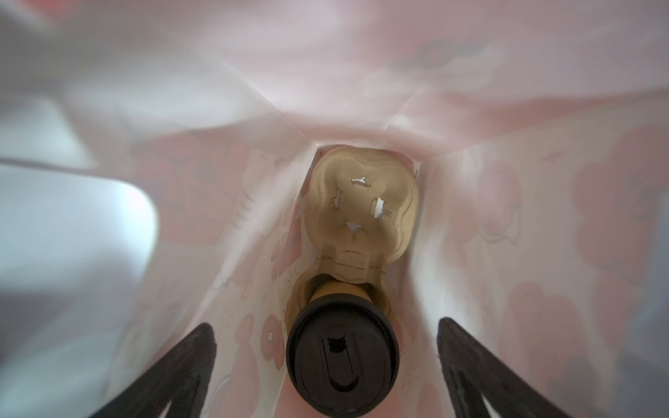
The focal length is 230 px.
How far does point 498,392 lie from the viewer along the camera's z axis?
0.07m

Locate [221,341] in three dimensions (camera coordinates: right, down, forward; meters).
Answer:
(-0.060, 0.075, 0.134)

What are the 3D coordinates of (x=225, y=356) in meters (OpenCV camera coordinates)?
(-0.059, 0.085, 0.137)

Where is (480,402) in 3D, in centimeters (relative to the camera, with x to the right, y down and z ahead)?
(5.1, 6.3, 7.8)

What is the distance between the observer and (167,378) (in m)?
0.07

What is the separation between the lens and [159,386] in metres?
0.07

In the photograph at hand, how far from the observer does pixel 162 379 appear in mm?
68

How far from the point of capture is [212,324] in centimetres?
12.8

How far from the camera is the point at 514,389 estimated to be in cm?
6.1

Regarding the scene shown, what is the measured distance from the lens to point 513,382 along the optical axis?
6.3 cm

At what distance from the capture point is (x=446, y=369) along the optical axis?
0.09 m

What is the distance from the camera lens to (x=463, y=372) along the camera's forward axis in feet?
0.27
